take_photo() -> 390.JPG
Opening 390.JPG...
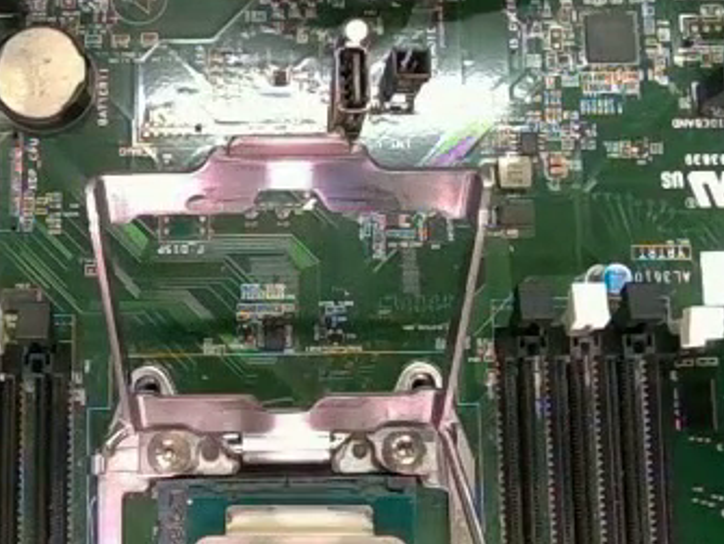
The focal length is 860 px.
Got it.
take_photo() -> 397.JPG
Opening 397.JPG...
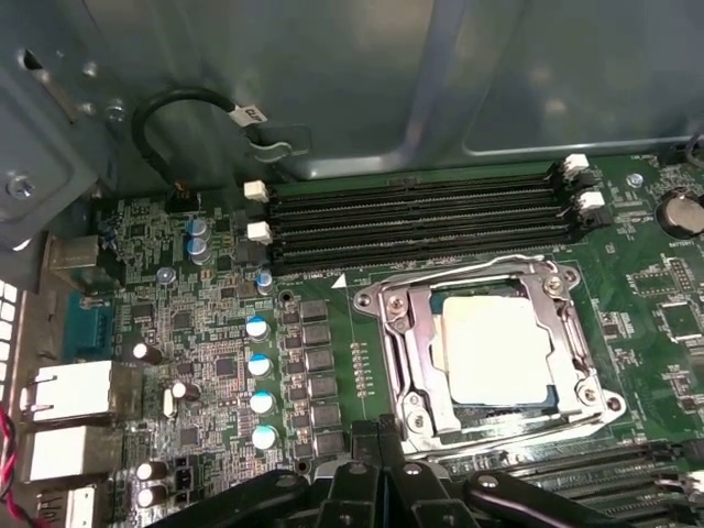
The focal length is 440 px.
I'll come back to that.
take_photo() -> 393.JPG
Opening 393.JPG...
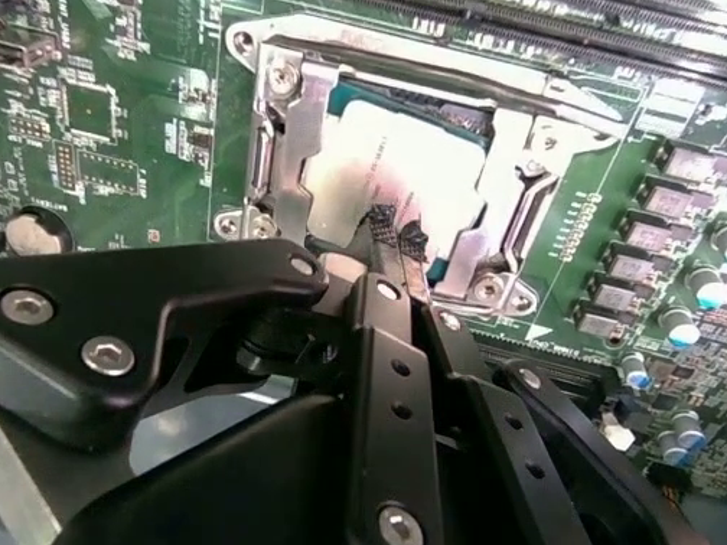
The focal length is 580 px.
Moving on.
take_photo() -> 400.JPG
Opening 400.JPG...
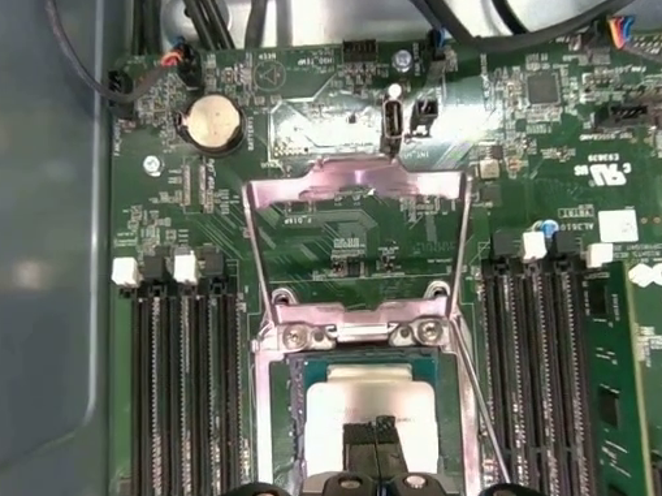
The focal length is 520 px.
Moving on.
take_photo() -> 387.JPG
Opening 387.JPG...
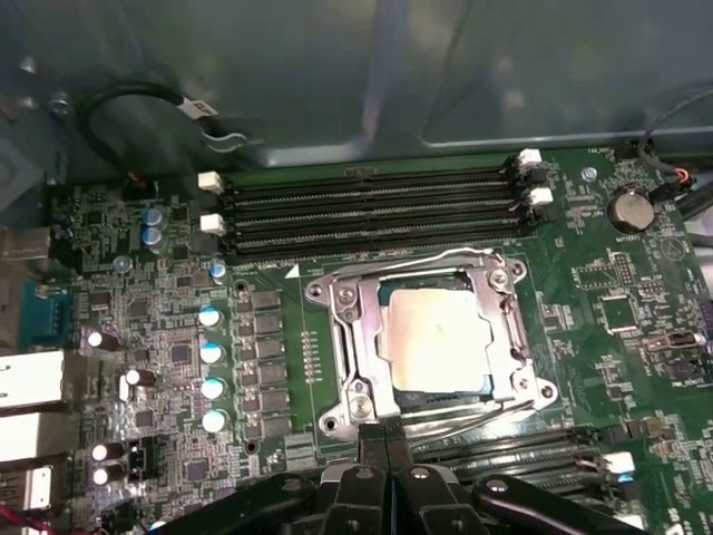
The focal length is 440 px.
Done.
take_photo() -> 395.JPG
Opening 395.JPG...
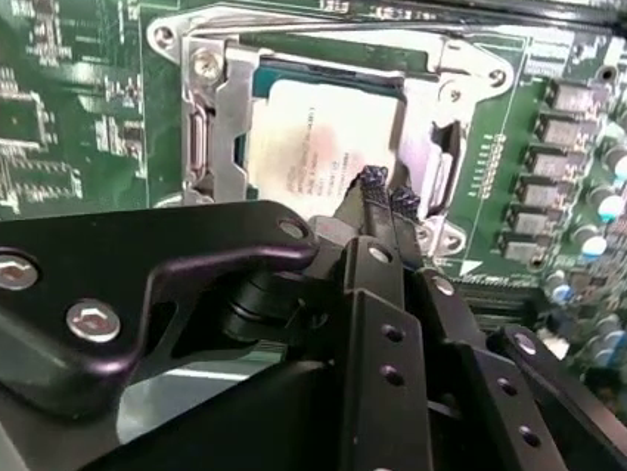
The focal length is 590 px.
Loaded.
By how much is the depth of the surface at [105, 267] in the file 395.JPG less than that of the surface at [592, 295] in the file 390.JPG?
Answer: 87 mm
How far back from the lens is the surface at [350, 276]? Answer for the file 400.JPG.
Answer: 185 mm
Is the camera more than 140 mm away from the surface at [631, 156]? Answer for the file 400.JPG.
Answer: Yep
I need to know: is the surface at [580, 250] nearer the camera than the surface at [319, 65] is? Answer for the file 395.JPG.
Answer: Nope
